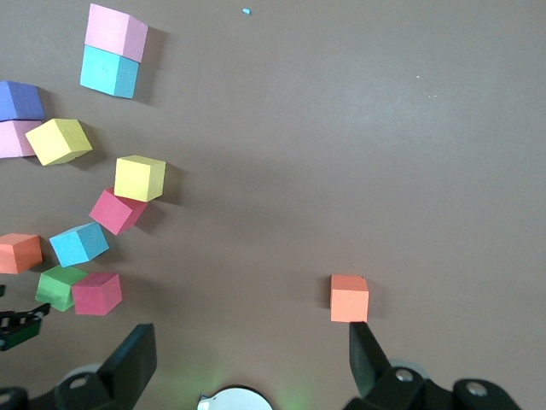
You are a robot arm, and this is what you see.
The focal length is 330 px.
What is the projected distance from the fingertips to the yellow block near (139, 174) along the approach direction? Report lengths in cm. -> 39.0
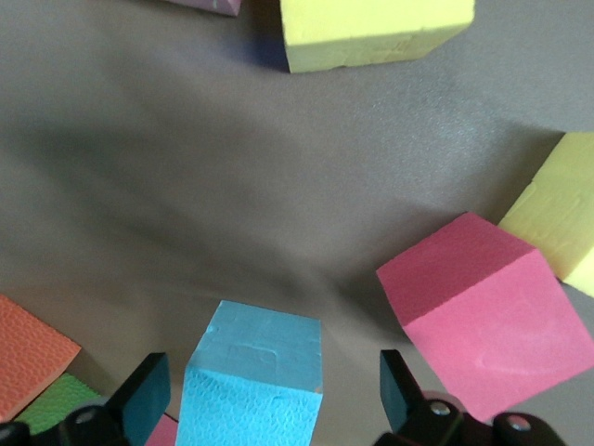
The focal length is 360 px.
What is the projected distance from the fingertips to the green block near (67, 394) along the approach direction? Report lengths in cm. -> 4.1
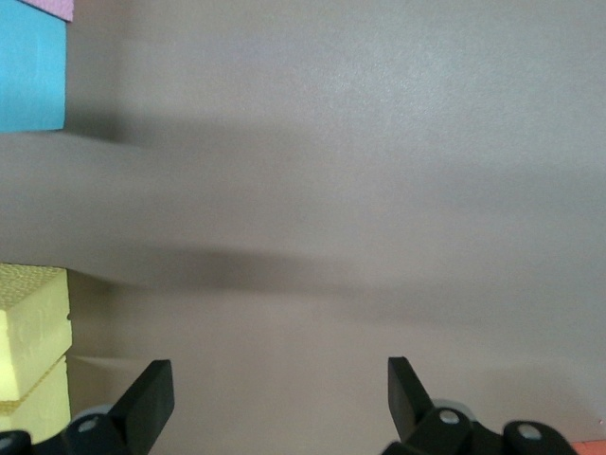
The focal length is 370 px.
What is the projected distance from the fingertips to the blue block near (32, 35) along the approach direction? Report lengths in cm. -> 4.0
